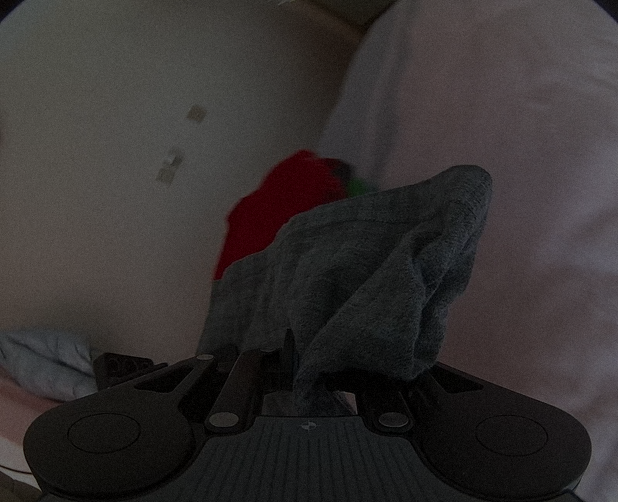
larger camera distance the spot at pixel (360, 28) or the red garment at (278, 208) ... the spot at pixel (360, 28)
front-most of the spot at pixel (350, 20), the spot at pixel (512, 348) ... the spot at pixel (512, 348)
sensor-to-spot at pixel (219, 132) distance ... 1.30 m
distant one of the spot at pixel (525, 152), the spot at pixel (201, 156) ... the spot at pixel (201, 156)
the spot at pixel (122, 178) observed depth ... 1.12 m
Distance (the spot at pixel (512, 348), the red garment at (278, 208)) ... 0.36 m
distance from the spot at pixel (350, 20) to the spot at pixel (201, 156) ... 1.35 m
